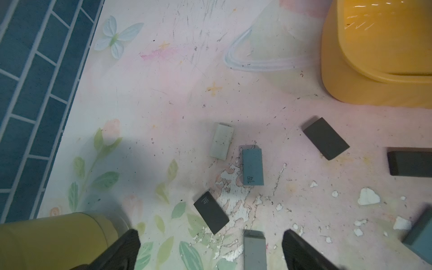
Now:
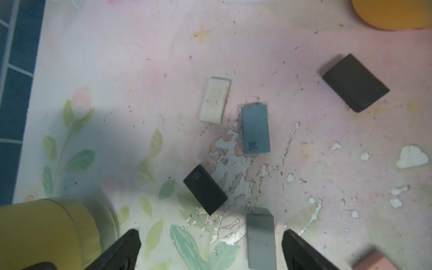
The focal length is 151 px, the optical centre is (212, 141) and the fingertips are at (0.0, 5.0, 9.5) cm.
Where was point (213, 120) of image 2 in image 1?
[220, 157]
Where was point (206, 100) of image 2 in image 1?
[215, 141]
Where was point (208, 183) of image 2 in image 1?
[214, 207]
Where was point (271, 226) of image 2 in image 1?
[264, 246]
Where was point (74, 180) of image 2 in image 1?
[98, 197]
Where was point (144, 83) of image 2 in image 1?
[165, 121]
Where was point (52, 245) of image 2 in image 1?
[82, 251]
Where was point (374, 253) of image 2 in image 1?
out of view
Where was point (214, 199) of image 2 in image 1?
[218, 221]
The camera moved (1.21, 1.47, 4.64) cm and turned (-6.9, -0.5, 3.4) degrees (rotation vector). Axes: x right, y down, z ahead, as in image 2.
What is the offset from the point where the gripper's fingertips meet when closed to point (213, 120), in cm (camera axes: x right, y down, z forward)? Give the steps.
Same point in image 1: (220, 157)
Lens distortion: small, but non-square pixels can throw off triangulation
Depth by eye ≈ 15.8 cm
Right of the camera ≈ 0.1 cm
Down from the camera ≈ -2.0 cm
Offset = (right, down, depth) − fingertips = (0.1, -2.0, 15.8) − (0.0, 5.0, 9.5) = (0.1, -7.0, 6.3) cm
Is that point where the fingertips would close? no
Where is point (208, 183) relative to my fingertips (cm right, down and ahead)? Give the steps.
Same point in image 1: (214, 207)
Lens distortion: small
With the camera's turn undone = (214, 207) rotated by (6.9, 0.5, -3.4) degrees = (218, 186)
Shift in x = 218 − 208 = 10 px
Pixels from centre = 218 − 212 = 6 px
Depth = (focal length × move right − pixels from centre × move ahead) / shift = (151 × 1.21 − 6 × 4.64) / 10 = (182.71 − 27.84) / 10 = 154.87 / 10 = 15.5 cm
Right of the camera ≈ -0.4 cm
Down from the camera ≈ 4.0 cm
Offset = (right, down, depth) − fingertips = (-0.4, 4.0, 15.5) − (0.0, 5.0, 9.5) = (-0.4, -1.0, 6.0) cm
Is that point where the fingertips would close? no
